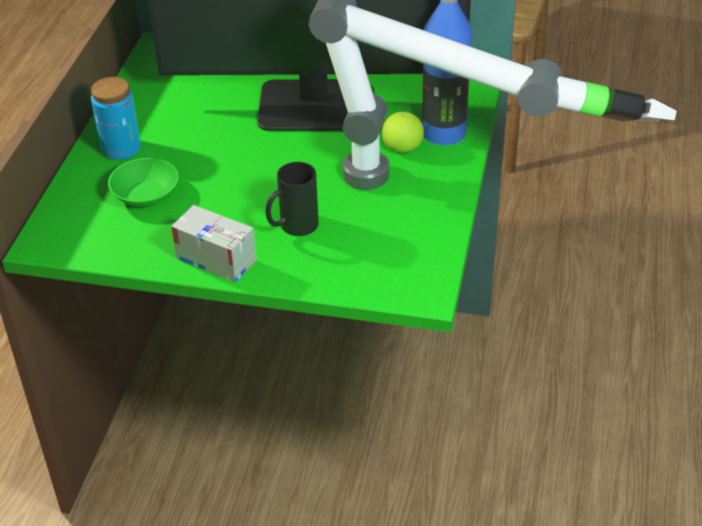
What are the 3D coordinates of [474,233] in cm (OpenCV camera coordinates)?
(29.2, -7.0, 287.9)

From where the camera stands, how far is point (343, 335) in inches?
118.67

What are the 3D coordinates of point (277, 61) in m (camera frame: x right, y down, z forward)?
(-0.144, -0.396, 2.389)

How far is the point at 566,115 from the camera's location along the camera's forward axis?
3669 millimetres

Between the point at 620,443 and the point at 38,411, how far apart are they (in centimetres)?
127.5

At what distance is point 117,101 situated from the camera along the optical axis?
2259mm

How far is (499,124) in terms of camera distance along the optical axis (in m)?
2.65

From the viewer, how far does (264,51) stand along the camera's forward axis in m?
2.38

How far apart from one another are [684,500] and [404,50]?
48.24 inches

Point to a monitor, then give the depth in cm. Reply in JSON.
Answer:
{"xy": [276, 52], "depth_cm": 237.6}

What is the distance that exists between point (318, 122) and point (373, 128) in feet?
0.86

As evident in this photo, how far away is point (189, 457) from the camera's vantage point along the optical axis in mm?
2744

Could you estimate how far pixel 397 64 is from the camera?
94.09 inches

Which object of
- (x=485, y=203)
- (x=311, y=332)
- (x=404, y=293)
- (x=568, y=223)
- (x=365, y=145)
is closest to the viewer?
(x=404, y=293)

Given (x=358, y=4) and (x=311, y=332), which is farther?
(x=311, y=332)

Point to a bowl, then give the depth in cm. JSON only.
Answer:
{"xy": [143, 181], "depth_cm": 229.2}

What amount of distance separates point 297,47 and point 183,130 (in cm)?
28.0

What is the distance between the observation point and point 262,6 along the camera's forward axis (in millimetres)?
2308

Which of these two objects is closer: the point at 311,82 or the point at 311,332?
the point at 311,82
